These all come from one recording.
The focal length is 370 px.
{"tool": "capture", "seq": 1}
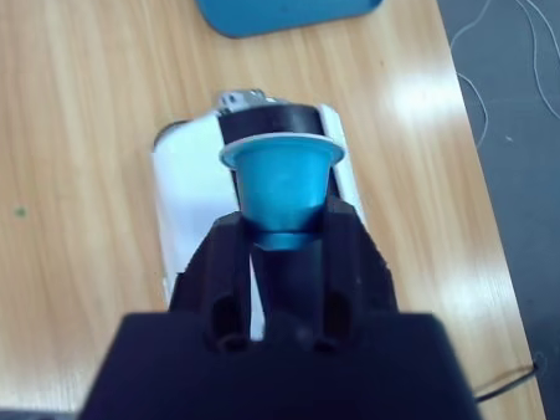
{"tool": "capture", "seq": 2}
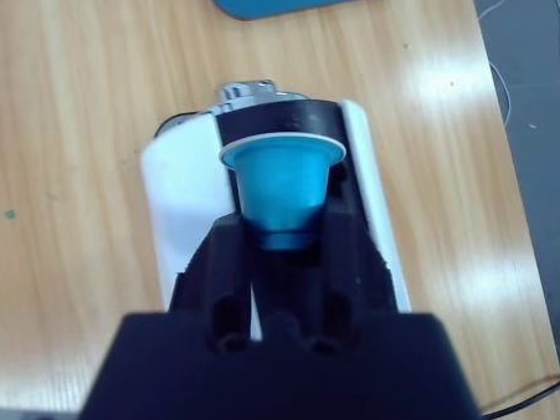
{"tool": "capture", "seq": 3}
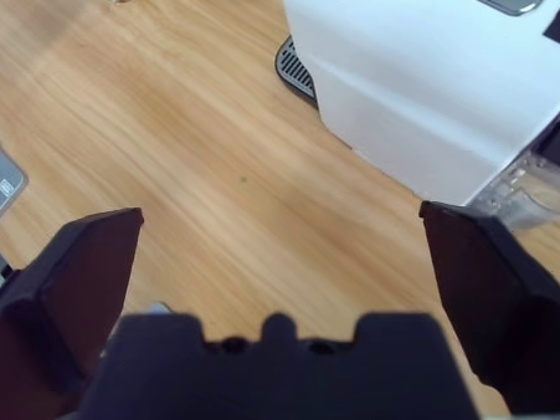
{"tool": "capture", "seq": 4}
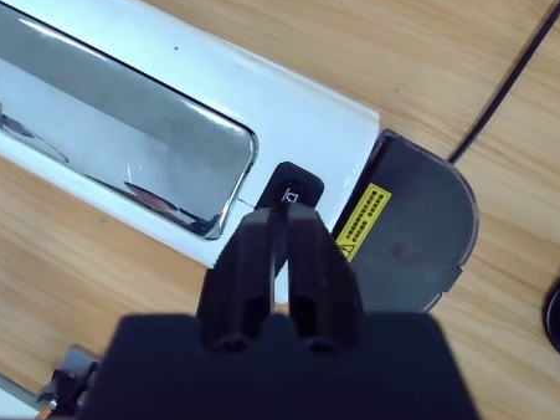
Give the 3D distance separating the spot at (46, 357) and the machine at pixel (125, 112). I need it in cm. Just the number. 45.1
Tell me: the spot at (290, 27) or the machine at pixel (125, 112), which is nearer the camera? machine at pixel (125, 112)
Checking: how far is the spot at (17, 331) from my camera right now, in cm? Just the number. 46.1
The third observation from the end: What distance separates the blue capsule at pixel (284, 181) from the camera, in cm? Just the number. 9.0
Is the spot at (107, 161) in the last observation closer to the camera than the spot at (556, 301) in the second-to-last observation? no
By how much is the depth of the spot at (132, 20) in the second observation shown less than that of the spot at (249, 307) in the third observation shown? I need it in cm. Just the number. 5.3
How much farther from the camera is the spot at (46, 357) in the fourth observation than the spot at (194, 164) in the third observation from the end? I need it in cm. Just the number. 33.1
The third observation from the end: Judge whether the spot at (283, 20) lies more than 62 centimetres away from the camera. no
